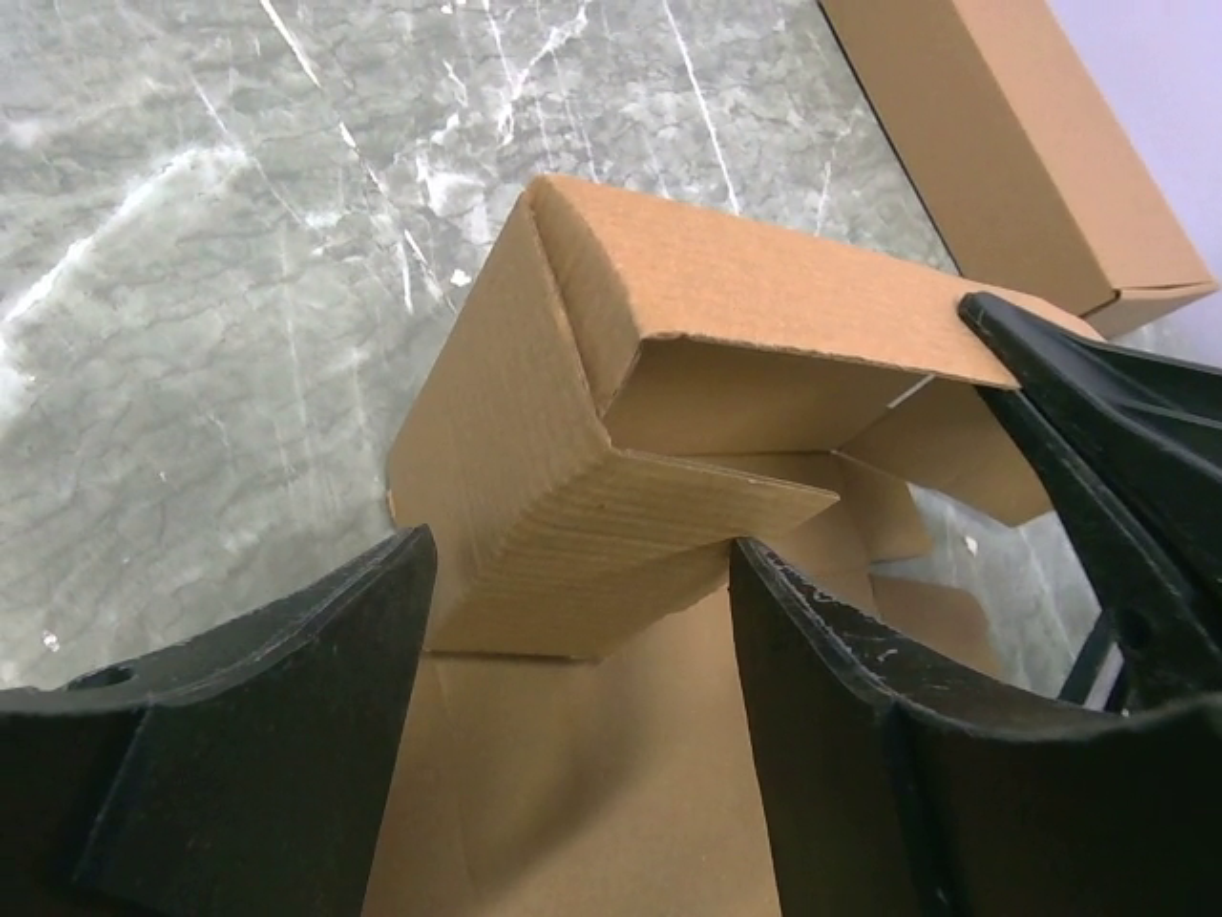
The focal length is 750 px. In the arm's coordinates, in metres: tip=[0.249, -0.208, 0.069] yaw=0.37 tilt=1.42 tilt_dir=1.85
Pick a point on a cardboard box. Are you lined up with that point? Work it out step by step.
Cardboard box: at (1045, 205)
Going straight down, the gripper lands at: (578, 552)
Gap right in the image ~ 0.264 m
Gap up in the image ~ 0.248 m
Image right, in the arm's axes = (cos(yaw), sin(yaw)) = (cos(0.37), sin(0.37)) = (0.932, 0.362)
Image up, in the arm's axes = (-sin(yaw), cos(yaw)) = (-0.362, 0.932)
Move = gap right * image right + gap up * image up = 0.264 * (0.932, 0.362) + 0.248 * (-0.362, 0.932) = (0.156, 0.327) m
Goal = tip + move = (0.249, -0.208) + (0.156, 0.327) = (0.405, 0.119) m
Distance to move = sqrt(0.156**2 + 0.327**2) = 0.362 m
Lined up (within 0.02 m)? 0.362 >= 0.02, so no
